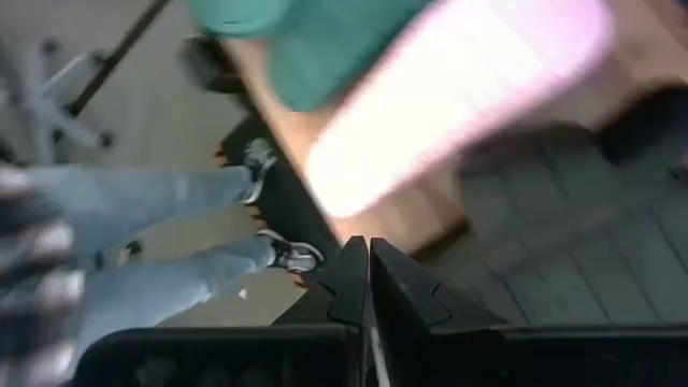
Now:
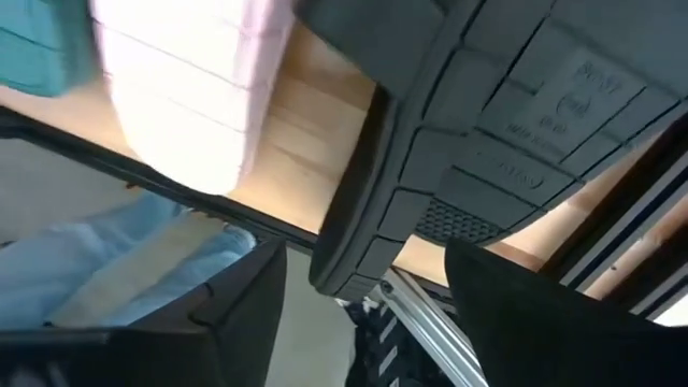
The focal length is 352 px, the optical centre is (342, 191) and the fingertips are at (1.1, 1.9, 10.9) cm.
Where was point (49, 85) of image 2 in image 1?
[300, 105]
